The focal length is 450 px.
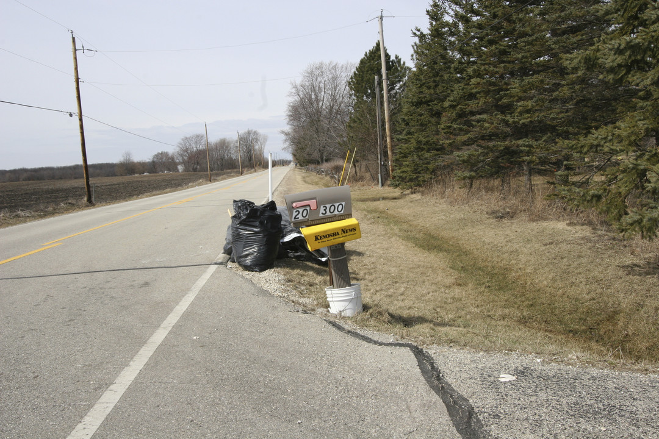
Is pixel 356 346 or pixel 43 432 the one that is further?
pixel 356 346

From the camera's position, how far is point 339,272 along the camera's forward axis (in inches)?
205

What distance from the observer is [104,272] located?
7.19 m

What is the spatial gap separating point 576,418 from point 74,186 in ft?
226

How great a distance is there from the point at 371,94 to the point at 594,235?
33.1m

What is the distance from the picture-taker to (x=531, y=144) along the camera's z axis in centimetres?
1336

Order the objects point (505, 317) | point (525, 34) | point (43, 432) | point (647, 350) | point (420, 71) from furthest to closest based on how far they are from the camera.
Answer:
point (420, 71) → point (525, 34) → point (505, 317) → point (647, 350) → point (43, 432)

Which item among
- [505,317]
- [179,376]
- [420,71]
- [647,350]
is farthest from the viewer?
[420,71]

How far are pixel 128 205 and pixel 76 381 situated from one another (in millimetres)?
18708

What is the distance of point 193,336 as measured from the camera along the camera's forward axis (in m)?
4.45

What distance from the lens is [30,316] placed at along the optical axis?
201 inches

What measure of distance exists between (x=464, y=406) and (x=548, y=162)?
532 inches

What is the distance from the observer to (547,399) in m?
2.95

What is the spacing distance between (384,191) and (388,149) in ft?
8.06

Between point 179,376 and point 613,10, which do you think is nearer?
point 179,376

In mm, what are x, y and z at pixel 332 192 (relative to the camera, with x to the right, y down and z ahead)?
(30, -290, 4934)

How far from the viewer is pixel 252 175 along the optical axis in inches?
2554

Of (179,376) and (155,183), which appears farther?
(155,183)

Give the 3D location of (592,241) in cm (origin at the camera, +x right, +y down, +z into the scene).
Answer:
(580, 48, 995)

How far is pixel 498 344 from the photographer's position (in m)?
4.34

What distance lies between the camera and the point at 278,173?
203 ft

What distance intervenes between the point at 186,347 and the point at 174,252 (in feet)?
16.1

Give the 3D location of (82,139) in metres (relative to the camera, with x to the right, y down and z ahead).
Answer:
(-13.45, -4.37, 24.59)
